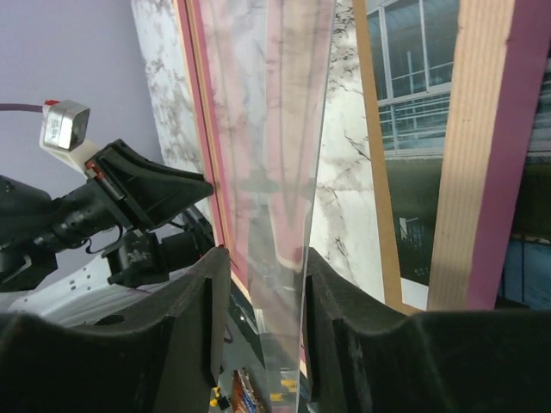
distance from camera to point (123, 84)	71.2 centimetres
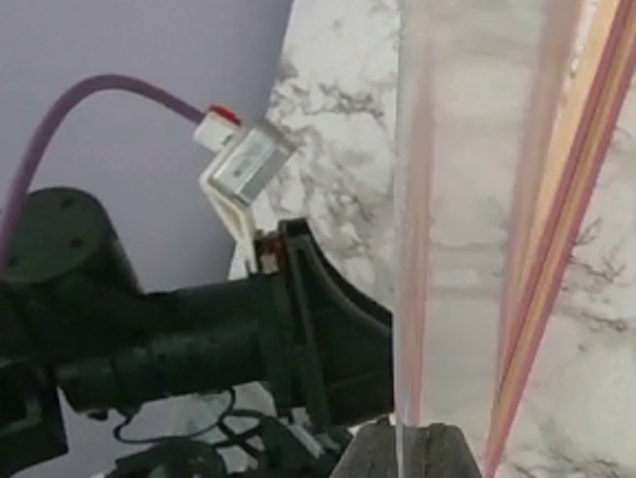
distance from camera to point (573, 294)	46.4 centimetres
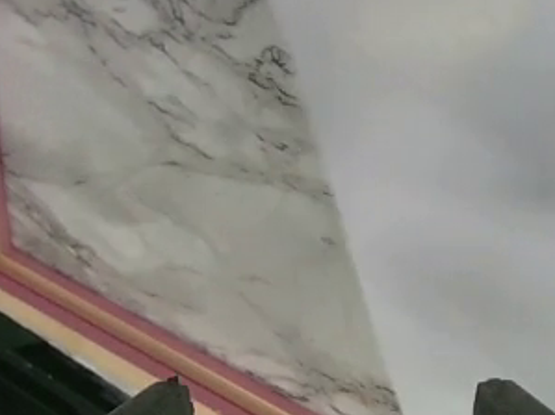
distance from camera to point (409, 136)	21.6 centimetres
